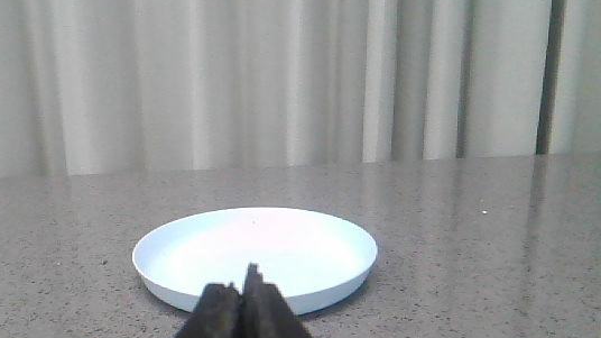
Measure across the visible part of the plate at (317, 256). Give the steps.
Physical size ≈ 17.7 cm
Edges: (132, 256), (372, 263)
Size in pixels = sqrt((372 - 132)^2 + (263 - 256)^2) = 240 px
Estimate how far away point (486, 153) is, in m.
0.80
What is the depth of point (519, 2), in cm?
73.5
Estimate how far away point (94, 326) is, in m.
0.35
